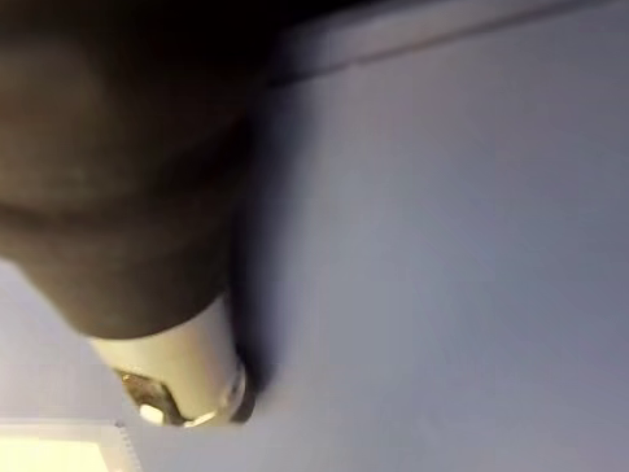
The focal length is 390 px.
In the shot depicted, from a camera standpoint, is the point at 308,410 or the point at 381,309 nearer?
the point at 381,309

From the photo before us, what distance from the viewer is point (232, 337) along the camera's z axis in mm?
99

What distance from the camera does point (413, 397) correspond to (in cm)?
8.3

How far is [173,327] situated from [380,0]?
3.00 inches

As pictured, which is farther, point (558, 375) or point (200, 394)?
point (200, 394)

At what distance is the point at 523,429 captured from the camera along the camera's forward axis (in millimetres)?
79

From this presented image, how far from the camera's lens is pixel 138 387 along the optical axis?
0.321ft

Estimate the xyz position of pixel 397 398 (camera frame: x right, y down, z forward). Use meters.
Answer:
(0.018, 0.036, 0.085)

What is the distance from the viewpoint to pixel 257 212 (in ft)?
0.341

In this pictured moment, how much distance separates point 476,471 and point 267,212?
8.3 centimetres

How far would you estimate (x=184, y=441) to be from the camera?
138 millimetres

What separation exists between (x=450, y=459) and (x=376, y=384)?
0.029 metres

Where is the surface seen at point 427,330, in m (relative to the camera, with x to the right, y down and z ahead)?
(0.023, 0.019, 0.078)

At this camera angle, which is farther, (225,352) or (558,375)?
(225,352)

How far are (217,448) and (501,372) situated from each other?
10.1cm

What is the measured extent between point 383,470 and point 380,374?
4.1 cm

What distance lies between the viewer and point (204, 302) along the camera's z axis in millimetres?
90

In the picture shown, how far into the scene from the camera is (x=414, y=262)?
3.57 inches

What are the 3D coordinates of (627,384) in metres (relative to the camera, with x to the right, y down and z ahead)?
(0.075, 0.035, 0.090)

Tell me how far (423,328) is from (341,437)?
46 millimetres

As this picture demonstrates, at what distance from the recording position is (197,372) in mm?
94
